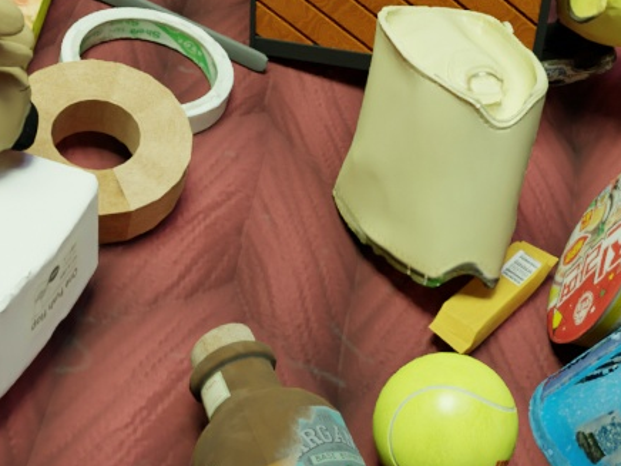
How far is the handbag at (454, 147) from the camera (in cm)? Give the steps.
Edges: (480, 12), (413, 280)
True span ≈ 14.4 cm
Span in the image = √((480 - 413)² + (280 - 12)²) = 276 px
Focal length ≈ 1310 px
Depth = focal length · true span / span in the image = 1310 · 14.4 / 276 = 68.3 cm
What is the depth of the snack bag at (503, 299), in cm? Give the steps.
Edges: (444, 343), (543, 250)
True span ≈ 7.2 cm
Span in the image = √((543 - 444)² + (343 - 250)²) = 136 px
Depth = focal length · true span / span in the image = 1310 · 7.2 / 136 = 69.4 cm
